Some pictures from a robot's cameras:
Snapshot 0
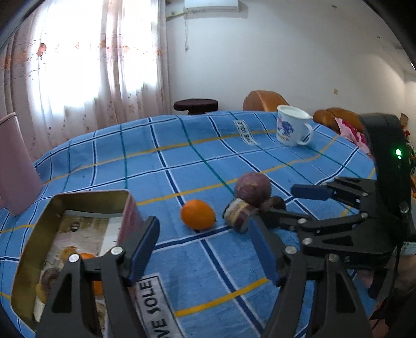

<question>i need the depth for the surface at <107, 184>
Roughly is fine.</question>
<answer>10 in, roughly.</answer>
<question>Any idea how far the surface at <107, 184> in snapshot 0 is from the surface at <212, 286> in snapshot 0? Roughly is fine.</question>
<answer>Around 10 in.</answer>
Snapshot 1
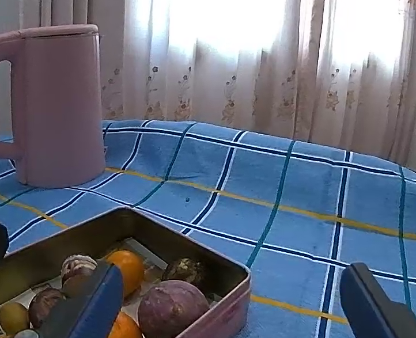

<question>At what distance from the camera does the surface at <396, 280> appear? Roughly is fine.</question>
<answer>Roughly 12 in from the viewpoint.</answer>
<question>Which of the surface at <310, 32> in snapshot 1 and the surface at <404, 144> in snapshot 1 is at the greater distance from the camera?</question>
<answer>The surface at <404, 144> in snapshot 1 is the farther one.</answer>
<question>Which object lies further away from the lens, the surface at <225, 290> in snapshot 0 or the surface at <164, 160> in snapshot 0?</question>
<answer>The surface at <164, 160> in snapshot 0.</answer>
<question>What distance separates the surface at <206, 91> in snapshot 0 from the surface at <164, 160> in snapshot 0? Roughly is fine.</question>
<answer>90 in or so.</answer>
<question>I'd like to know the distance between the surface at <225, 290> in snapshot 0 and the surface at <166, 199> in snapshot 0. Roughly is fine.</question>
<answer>My estimate is 6 in.</answer>
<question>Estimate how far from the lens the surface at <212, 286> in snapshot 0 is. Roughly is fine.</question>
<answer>5 in or so.</answer>
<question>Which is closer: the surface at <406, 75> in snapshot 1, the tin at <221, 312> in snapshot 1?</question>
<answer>That would be the tin at <221, 312> in snapshot 1.</answer>
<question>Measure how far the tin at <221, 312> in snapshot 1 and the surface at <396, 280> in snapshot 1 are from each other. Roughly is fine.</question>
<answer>It's about 8 in.</answer>
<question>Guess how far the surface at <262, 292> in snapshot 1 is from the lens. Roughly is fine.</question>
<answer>Roughly 11 in from the viewpoint.</answer>
